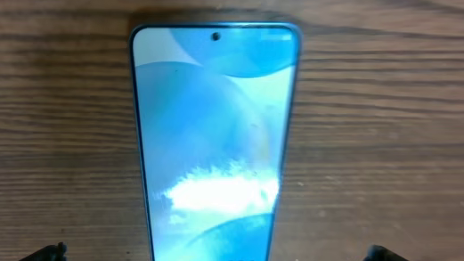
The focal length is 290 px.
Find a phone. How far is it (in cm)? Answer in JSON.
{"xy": [215, 69], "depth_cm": 12.8}
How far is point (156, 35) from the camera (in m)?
0.121
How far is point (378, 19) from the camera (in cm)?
13.1
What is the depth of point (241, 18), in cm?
12.8
